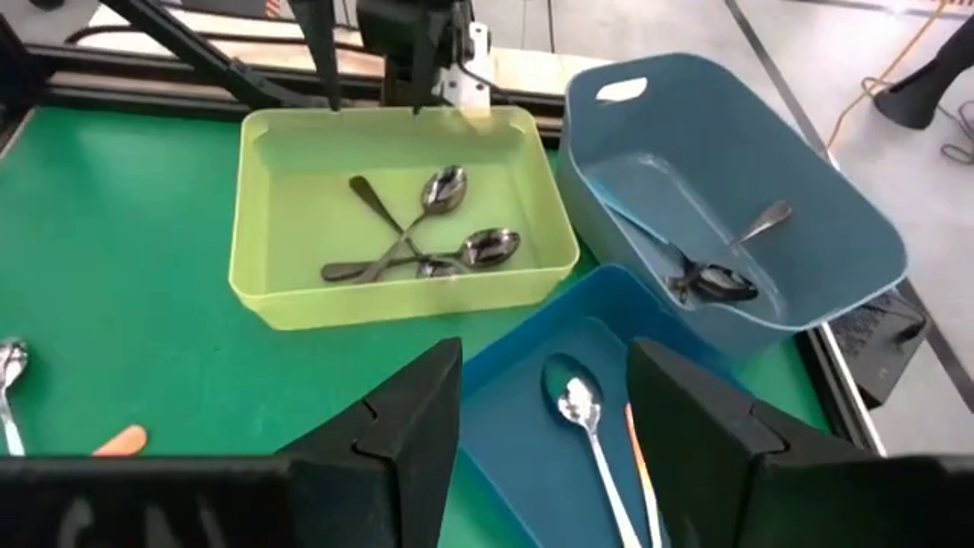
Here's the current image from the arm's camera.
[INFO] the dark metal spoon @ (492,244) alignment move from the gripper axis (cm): 1.1 left; 7.2 down
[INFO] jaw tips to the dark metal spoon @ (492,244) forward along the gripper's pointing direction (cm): 32.0
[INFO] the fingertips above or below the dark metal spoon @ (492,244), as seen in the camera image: below
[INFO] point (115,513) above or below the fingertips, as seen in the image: below
